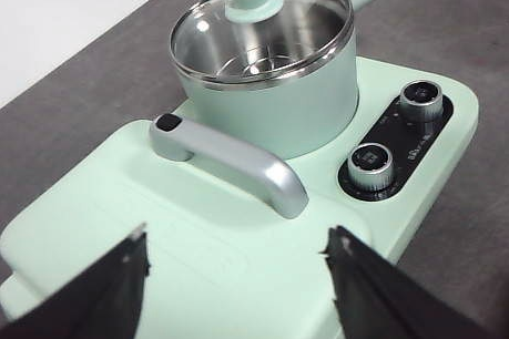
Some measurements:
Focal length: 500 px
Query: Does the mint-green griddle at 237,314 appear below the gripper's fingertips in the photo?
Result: yes
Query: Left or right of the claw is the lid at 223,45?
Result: left
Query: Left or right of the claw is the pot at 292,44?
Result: right
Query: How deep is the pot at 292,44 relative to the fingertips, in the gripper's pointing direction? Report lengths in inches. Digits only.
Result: 15.0
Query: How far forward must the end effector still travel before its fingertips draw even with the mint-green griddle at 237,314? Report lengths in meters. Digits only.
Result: 0.138
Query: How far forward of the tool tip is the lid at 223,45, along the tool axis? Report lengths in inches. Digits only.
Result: 15.0
